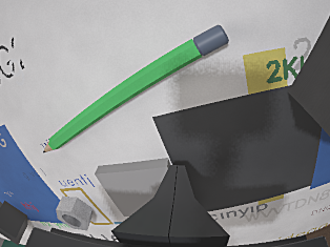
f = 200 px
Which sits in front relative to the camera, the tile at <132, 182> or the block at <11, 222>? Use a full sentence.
In the comparison between the tile at <132, 182> and the block at <11, 222>, the closer to the camera is the tile.
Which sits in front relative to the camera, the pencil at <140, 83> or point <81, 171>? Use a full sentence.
In the comparison between the pencil at <140, 83> and point <81, 171>, the closer to the camera is the pencil at <140, 83>.
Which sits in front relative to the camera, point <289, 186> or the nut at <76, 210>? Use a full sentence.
In the comparison between point <289, 186> and the nut at <76, 210>, the closer to the camera is point <289, 186>.
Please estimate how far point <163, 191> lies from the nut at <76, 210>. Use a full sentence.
From point <163, 191> to the nut at <76, 210> it is 10.8 centimetres.
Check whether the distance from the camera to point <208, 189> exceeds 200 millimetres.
no
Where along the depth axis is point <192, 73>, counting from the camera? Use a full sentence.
Looking through the camera, point <192, 73> is about 10.0 centimetres away.
